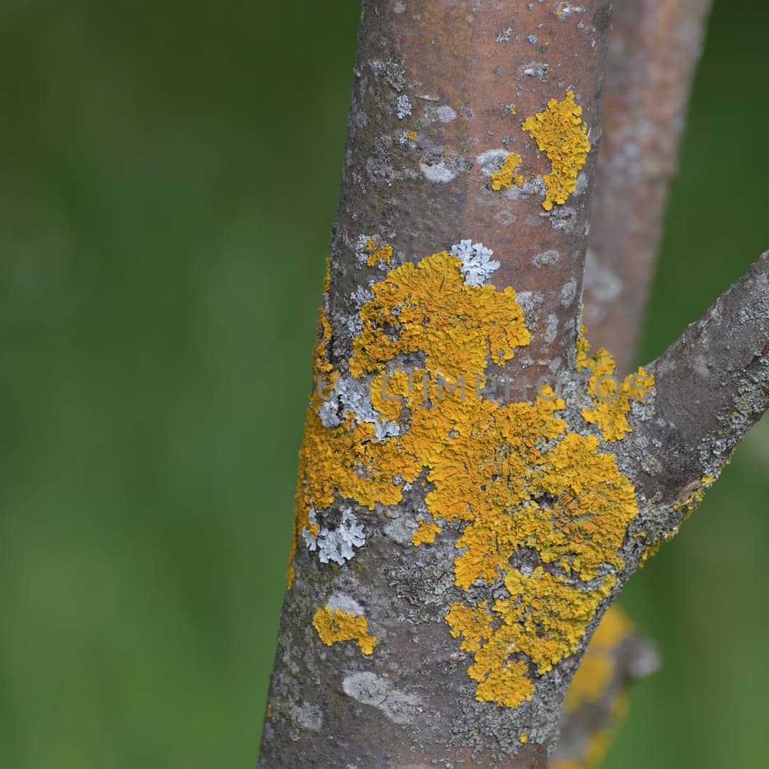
0.7 meters — is the pale grey lichen at (383, 697) closer than that to the camera? Reply YES or NO.
YES
In this picture, how far from the camera is point (456, 536)?
0.418 meters
Any idea how far the pale grey lichen at (383, 697) is from the lichen crust on branch at (478, 467)?
0.076 meters
Let me know the depth of the lichen crust on branch at (478, 467).
0.416 meters
Estimate depth: point (335, 434).
0.424 meters
Camera-to-point (494, 571) range?
0.421 meters
